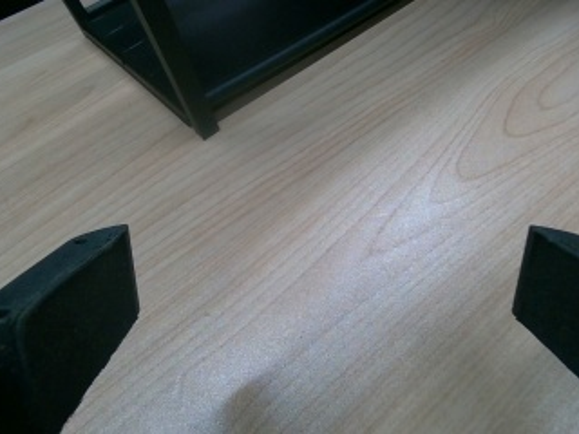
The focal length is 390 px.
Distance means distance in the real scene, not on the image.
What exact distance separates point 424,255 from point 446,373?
4.4 cm

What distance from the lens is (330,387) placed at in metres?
0.13

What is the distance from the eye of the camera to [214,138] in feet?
0.74

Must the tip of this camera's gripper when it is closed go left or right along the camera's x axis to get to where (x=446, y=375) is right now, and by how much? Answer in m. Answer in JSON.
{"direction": "right", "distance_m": 0.041}

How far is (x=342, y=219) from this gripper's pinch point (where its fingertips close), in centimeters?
5.8

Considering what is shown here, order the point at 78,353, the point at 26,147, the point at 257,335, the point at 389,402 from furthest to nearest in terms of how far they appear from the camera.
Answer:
the point at 26,147 > the point at 257,335 > the point at 389,402 > the point at 78,353

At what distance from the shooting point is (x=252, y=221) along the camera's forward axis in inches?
7.06

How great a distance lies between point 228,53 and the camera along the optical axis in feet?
0.85

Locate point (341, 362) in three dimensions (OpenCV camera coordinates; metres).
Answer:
(0.017, 0.048, 0.131)

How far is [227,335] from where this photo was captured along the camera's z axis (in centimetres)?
14.5

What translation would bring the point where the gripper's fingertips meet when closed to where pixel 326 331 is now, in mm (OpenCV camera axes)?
(5, 33, 25)

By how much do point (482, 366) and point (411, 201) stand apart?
0.233ft

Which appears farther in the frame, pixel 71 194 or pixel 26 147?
pixel 26 147

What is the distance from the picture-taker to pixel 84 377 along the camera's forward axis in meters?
0.08

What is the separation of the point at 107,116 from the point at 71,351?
0.23 m

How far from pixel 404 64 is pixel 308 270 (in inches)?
5.98

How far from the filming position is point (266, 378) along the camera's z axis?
0.433ft

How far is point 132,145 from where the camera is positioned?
0.24 m

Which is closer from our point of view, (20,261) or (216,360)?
(216,360)

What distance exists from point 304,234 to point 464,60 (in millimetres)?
147

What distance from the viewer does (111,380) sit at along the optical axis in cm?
14.2

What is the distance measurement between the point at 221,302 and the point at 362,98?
0.456ft

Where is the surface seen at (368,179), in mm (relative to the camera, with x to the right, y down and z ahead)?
(36, -17, 182)

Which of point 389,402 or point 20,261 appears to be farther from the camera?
point 20,261

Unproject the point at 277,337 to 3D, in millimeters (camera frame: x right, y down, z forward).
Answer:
(-4, 43, 141)

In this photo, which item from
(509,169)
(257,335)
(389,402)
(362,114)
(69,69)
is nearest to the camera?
(389,402)

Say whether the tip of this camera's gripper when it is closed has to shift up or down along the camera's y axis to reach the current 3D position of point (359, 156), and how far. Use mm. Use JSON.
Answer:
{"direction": "up", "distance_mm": 37}
